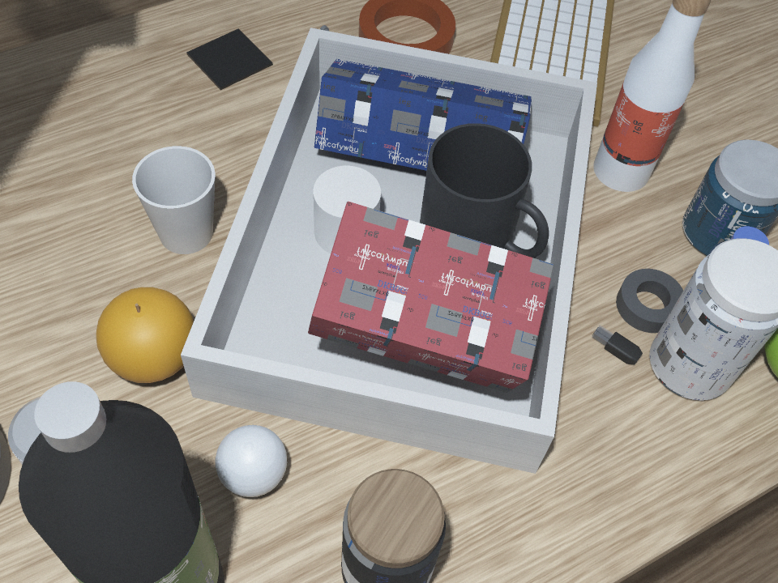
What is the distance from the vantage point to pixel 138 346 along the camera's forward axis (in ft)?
2.37

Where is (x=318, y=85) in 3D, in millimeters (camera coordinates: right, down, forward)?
(-76, -224, 973)

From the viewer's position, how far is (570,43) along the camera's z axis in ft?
3.38

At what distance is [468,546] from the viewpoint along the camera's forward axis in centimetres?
71.6

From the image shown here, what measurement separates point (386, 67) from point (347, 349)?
0.32m

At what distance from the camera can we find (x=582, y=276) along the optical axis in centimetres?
86.8

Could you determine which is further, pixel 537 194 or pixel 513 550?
pixel 537 194

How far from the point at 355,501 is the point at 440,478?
0.16m

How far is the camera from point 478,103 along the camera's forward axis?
859mm

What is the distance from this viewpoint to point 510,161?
0.83 m

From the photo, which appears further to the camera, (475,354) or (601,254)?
(601,254)

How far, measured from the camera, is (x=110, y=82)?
38.36 inches

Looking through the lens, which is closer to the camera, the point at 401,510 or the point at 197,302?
the point at 401,510

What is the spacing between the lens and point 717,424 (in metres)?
0.79

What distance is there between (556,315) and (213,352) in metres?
0.28

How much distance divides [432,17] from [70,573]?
2.325 feet

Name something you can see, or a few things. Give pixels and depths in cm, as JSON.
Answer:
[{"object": "plug", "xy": [618, 346], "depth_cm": 81.1}]

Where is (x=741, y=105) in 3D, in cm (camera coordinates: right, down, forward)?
(39.7, -21.0, 101.0)
